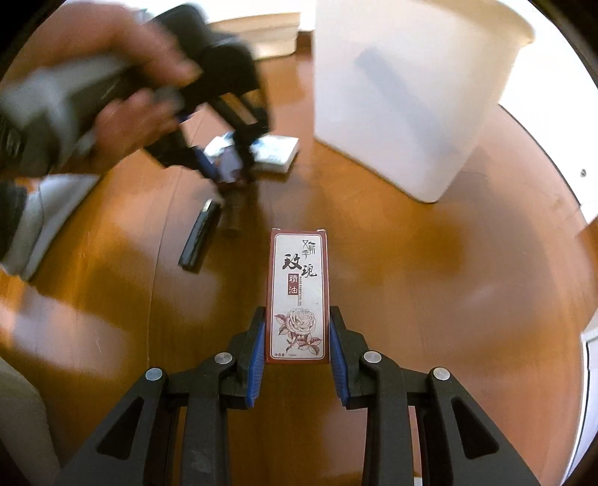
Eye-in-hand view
Give me the depth of point (138, 176).
A. 276 millimeters
B. 181 millimeters
C. 119 millimeters
A
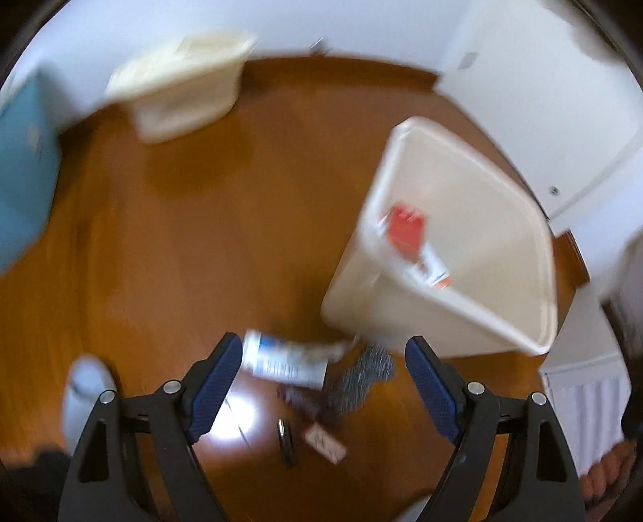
Give me the depth of point (247, 162).
A. 39 millimeters
B. 84 millimeters
C. 182 millimeters
D. 393 millimeters
D
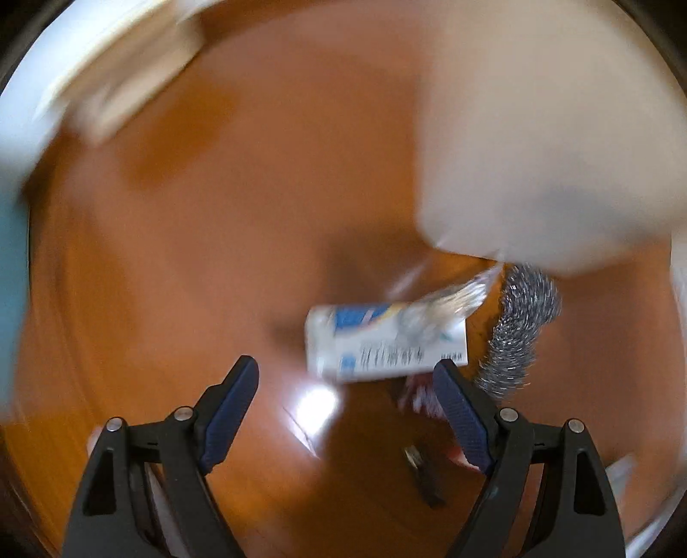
Give me the depth of point (335, 125).
A. 184 millimeters
B. 24 millimeters
C. 94 millimeters
D. 48 millimeters
A
